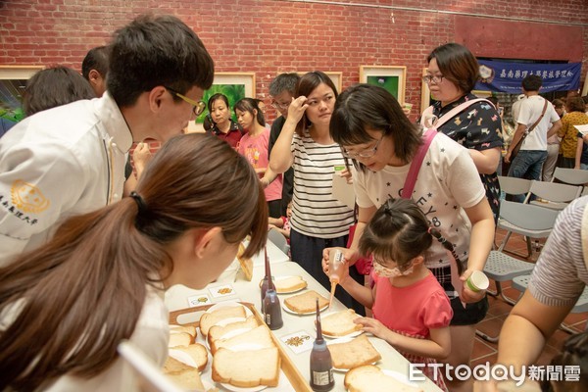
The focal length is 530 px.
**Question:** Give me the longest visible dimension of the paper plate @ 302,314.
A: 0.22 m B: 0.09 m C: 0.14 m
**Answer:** C

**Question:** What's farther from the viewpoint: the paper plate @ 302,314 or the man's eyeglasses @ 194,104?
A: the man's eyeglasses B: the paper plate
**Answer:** B

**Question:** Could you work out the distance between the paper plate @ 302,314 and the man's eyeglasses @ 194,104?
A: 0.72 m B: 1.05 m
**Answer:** A

